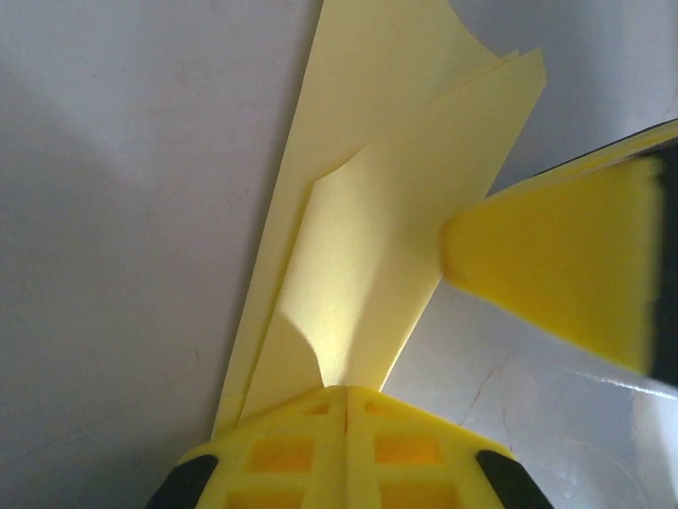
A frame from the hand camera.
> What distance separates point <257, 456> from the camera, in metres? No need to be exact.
0.07 metres
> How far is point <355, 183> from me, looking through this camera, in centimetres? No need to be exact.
10 centimetres
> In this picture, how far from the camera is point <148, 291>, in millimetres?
70 millimetres
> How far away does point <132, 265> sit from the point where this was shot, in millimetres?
68 millimetres
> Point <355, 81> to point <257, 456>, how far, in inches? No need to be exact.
3 inches
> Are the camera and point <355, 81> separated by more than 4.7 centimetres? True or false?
true
